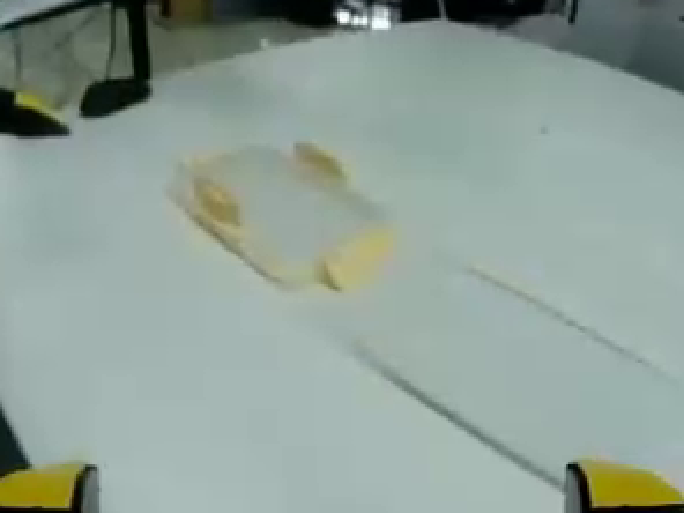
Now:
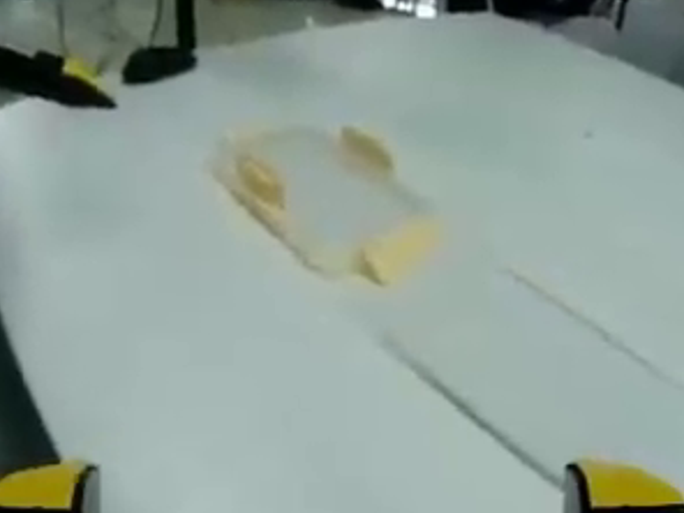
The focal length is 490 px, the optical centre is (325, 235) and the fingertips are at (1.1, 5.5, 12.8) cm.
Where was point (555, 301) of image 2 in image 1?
[520, 296]
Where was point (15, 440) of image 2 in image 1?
out of view
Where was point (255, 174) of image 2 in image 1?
[212, 195]
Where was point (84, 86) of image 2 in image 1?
[40, 117]
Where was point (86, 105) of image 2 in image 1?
[43, 134]
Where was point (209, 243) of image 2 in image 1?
[170, 265]
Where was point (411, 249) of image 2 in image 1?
[370, 256]
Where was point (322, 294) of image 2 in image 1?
[284, 306]
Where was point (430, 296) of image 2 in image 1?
[392, 300]
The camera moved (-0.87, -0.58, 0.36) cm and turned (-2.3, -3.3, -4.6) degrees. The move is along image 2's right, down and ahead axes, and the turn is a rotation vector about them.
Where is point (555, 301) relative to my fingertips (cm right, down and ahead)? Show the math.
In image 1: (520, 296)
Lens distortion: too large to triangulate
Depth ≈ 29.3 cm
Right of the camera ≈ 15.0 cm
Down from the camera ≈ 4.3 cm
Offset = (right, down, depth) - fingertips = (15.0, 4.3, 29.3) - (1.1, 5.5, 12.8) = (13.9, -1.2, 16.5) cm
Between the fingers? no
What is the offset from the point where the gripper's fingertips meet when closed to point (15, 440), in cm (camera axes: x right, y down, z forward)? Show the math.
In image 1: out of view, so can't triangulate
Depth ≈ 19.1 cm
Right of the camera ≈ -15.4 cm
Down from the camera ≈ 10.2 cm
Offset = (right, down, depth) - fingertips = (-15.4, 10.2, 19.1) - (1.1, 5.5, 12.8) = (-16.5, 4.7, 6.3) cm
Between the fingers? no
